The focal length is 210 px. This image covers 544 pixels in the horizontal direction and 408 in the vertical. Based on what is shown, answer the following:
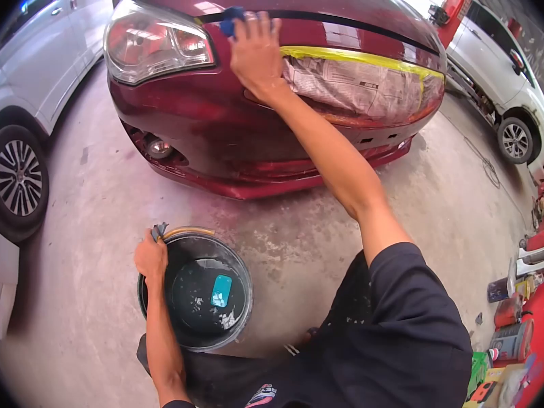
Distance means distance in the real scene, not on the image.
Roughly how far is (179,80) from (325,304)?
2.905 ft

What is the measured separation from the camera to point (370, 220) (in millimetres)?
261

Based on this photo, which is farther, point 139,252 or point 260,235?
point 260,235

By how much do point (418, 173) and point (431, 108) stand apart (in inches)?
29.94

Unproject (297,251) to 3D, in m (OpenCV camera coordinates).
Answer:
(0.109, 0.200, 0.868)

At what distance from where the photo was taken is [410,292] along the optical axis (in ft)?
0.557

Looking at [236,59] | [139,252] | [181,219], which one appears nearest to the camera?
[236,59]

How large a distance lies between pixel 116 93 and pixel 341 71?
0.590m

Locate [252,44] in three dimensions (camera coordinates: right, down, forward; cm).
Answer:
(-3.4, -27.8, 28.6)

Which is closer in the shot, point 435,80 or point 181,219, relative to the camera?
point 435,80

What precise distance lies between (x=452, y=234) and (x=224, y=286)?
1.472 m

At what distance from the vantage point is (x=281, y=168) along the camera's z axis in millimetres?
663

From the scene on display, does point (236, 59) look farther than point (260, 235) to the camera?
No

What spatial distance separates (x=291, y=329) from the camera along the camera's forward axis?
69.4cm

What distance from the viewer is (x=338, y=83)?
15.68 inches

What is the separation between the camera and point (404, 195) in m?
1.089

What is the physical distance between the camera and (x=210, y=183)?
0.701m

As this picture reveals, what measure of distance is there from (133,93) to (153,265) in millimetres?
441

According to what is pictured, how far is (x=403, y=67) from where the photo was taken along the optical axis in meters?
0.382

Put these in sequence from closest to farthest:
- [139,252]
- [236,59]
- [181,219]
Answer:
[236,59]
[139,252]
[181,219]

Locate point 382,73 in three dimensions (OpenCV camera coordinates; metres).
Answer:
(0.265, -0.317, 0.383)

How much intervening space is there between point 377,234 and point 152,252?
19.09 inches

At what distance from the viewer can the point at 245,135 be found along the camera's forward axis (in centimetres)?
67.4
